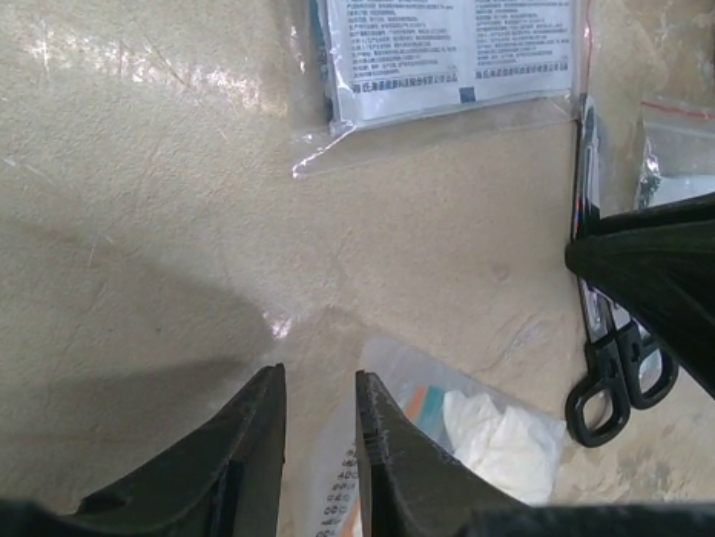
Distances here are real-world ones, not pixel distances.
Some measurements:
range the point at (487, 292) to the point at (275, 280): 0.083 m
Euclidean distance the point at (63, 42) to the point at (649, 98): 0.217 m
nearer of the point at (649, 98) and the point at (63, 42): the point at (63, 42)
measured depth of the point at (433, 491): 0.075 m
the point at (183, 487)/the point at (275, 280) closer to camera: the point at (183, 487)
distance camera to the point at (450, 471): 0.084 m
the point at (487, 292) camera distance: 0.209 m
